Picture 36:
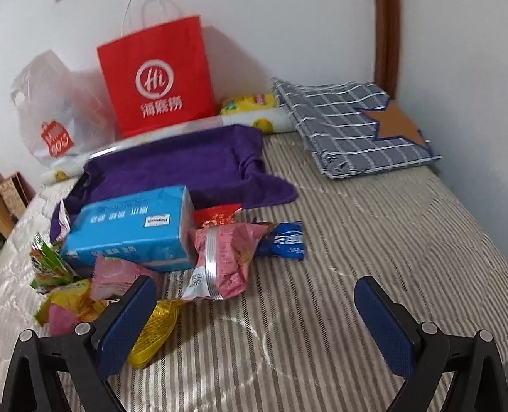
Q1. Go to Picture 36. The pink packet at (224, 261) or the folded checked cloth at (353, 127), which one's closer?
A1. the pink packet

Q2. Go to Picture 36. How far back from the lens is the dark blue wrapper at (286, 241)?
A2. around 246 mm

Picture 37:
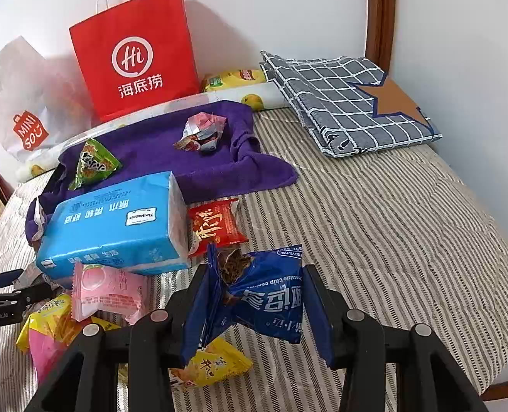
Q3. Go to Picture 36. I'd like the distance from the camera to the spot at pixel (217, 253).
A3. around 191 mm

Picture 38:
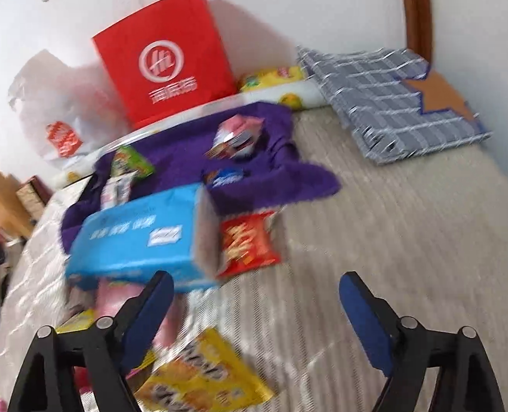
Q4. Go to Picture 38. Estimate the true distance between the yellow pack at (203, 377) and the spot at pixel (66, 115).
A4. around 522 mm

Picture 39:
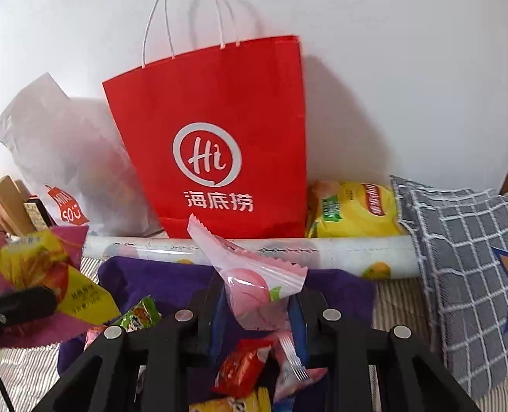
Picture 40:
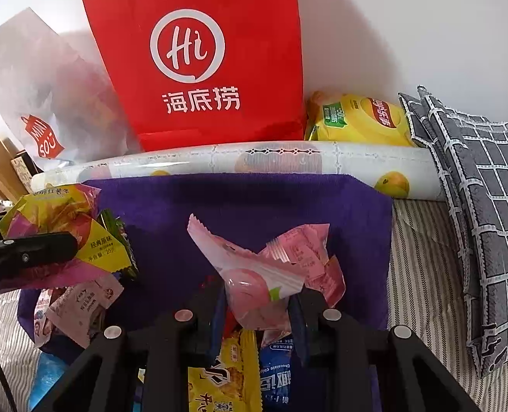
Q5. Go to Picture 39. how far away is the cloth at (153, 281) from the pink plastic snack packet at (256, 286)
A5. around 266 mm

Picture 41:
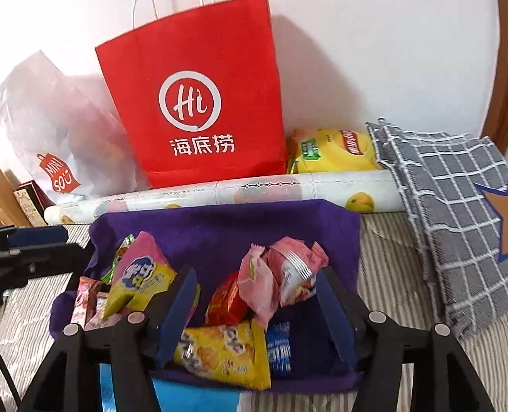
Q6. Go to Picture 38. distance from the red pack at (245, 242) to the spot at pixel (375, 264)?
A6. around 113 mm

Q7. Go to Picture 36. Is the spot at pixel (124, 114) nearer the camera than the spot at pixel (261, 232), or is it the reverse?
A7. the spot at pixel (261, 232)

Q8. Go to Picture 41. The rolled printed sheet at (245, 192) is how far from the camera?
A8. around 297 mm

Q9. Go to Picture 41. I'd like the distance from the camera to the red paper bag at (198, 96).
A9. around 262 mm

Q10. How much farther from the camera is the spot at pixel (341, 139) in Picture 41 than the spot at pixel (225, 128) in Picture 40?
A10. 94 mm

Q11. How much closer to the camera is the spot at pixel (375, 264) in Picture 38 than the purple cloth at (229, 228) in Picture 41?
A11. 125 mm

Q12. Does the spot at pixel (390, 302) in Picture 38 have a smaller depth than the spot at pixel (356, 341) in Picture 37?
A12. no

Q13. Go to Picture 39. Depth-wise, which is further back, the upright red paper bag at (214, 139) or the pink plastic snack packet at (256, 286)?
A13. the upright red paper bag

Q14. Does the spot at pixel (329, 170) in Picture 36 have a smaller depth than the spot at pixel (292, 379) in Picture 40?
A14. no

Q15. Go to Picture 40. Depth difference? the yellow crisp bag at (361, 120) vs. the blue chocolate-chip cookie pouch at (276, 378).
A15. around 135 mm

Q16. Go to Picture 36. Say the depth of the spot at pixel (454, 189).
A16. around 386 mm

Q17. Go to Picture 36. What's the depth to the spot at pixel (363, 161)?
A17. around 332 mm

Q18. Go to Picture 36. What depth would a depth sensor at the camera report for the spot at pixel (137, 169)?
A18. around 424 mm

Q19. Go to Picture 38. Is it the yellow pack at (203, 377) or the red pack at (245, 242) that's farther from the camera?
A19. the red pack

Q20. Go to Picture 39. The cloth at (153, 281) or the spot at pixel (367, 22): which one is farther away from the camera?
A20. the cloth at (153, 281)

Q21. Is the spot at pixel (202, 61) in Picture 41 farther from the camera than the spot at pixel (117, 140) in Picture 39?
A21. no

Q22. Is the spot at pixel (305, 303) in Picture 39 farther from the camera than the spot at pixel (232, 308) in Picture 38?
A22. no

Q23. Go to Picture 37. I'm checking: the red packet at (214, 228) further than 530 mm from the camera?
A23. no

